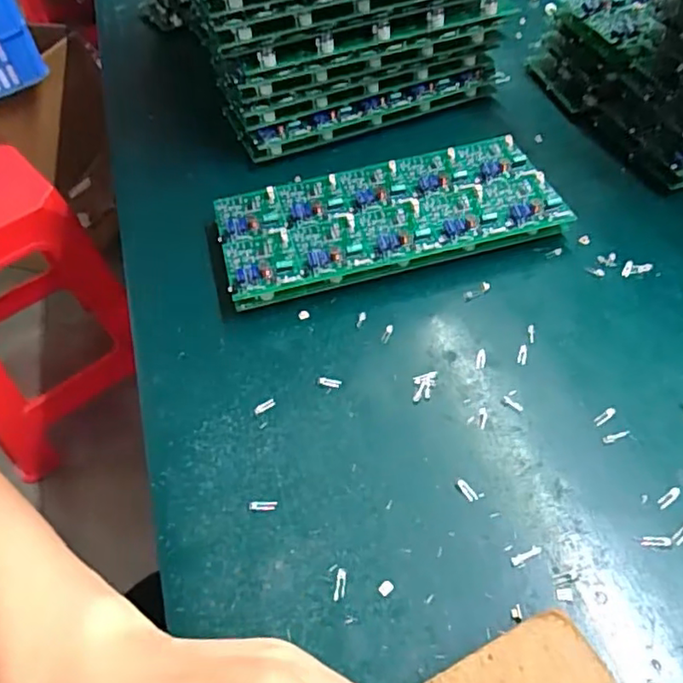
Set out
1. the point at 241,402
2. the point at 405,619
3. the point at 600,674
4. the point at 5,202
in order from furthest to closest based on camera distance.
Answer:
the point at 5,202 > the point at 241,402 > the point at 405,619 > the point at 600,674

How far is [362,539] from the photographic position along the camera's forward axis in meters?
0.288

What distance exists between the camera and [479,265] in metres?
0.407

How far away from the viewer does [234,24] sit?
43.9cm

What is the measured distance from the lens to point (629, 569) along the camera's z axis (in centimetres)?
27.0

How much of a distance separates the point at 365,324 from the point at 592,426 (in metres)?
0.142

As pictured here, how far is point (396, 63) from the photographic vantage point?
500 mm

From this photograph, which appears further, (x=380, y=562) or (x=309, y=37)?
(x=309, y=37)

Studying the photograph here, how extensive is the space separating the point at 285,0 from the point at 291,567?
1.238ft

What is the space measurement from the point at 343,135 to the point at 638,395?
1.058ft

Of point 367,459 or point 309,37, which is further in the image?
point 309,37

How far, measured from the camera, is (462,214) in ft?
1.350

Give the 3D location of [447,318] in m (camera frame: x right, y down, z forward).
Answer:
(0.065, -0.014, 0.377)

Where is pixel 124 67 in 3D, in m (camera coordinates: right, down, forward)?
(-0.300, -0.378, 0.853)

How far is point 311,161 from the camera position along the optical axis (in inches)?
20.46

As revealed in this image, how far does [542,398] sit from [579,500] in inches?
2.36

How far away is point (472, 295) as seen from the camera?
1.276ft

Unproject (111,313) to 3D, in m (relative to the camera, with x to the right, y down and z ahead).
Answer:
(-0.444, -0.054, 1.193)

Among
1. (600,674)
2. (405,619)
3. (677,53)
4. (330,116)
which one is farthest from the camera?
(330,116)

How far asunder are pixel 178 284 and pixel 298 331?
103mm

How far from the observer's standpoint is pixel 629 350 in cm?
35.0

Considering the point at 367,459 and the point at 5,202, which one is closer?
the point at 367,459

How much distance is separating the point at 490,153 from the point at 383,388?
21.9cm
